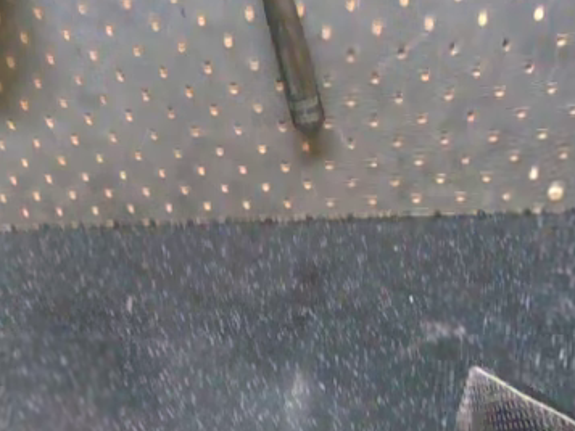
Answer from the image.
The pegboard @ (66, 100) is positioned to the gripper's left.
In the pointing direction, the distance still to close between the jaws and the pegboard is 24 cm.
